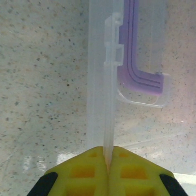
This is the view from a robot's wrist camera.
### Compared with pixel (191,99), is pixel (16,28) farther from the camera? Yes or no?
No.

### Checking: how far is the purple handle located at (132,77) from pixel (12,104), in centimetres?
Close to 12.8 cm.

### Find the depth of pixel (62,19). Answer in centimetres.
Estimated at 15.8 cm.

### Based on this photo, what's the distance between pixel (58,158) and pixel (62,19), in centimetres?
Roughly 14.7 cm in a straight line.

### What is the distance between the camera and the purple handle located at (132,77), in centimetres?
Looks like 17.7 cm.

